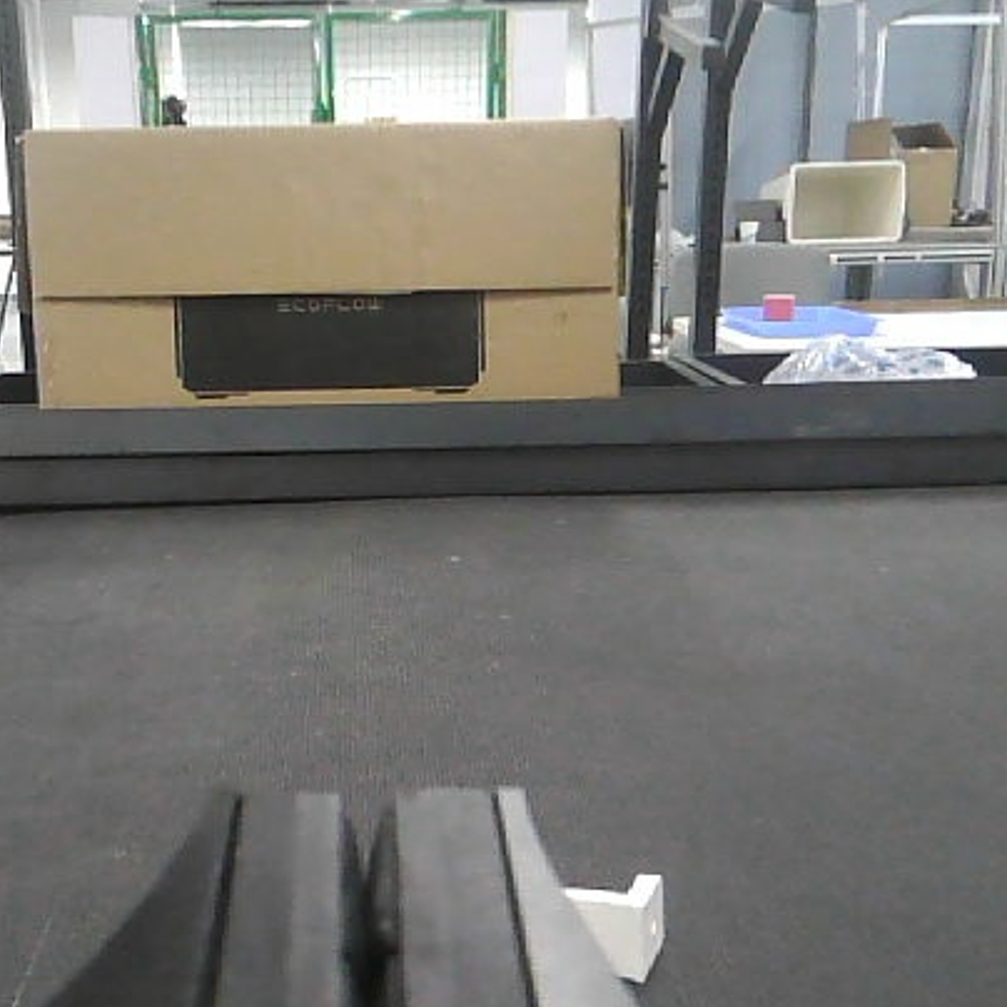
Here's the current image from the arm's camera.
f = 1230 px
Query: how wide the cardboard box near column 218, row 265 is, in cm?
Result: 21 cm
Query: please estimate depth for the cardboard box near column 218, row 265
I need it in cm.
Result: 94 cm
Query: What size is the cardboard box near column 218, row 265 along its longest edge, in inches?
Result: 18 in
